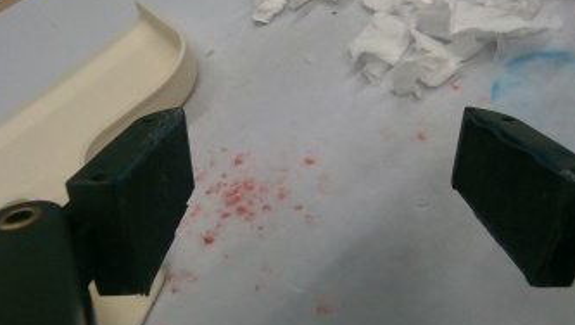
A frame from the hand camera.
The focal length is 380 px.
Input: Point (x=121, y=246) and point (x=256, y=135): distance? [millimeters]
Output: 102 mm.
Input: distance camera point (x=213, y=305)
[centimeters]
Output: 13.4 cm.
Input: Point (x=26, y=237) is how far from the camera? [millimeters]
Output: 66 mm.
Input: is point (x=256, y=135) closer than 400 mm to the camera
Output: Yes.
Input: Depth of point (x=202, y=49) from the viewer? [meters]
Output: 0.221 m.
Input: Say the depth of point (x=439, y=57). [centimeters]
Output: 16.4 cm.
